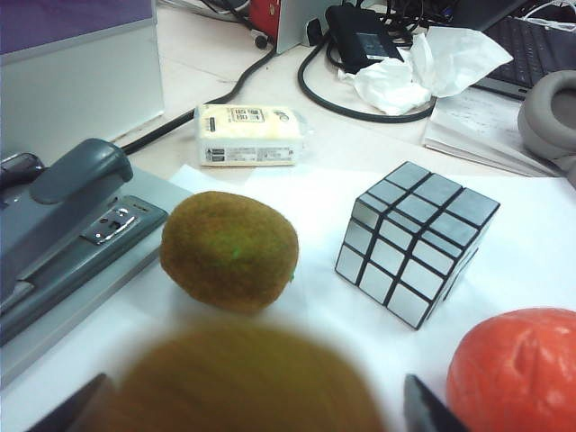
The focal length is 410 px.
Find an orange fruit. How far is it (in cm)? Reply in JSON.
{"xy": [517, 369], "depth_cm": 13.8}
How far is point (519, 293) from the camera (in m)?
0.25
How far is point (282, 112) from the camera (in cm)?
32.9
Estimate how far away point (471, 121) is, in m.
0.43
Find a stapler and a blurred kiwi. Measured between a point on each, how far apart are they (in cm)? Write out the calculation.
Stapler: at (63, 226), depth ≈ 19.5 cm
Blurred kiwi: at (244, 379), depth ≈ 18.6 cm
Gap in the image plane ≈ 11.1 cm
Depth gap = 19.5 - 18.6 = 0.9 cm
Distance = √(gap in the image plane² + depth gap²) = √(11.1² + 0.9²) = 11.1 cm
